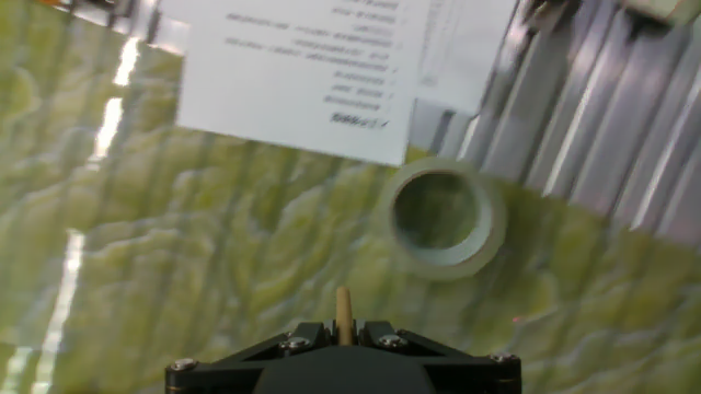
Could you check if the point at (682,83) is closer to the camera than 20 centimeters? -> no
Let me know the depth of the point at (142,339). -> around 48.9 centimeters
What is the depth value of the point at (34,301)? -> around 49.8 centimeters
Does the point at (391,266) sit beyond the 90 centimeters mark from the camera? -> no
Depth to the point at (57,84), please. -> around 47.0 centimeters
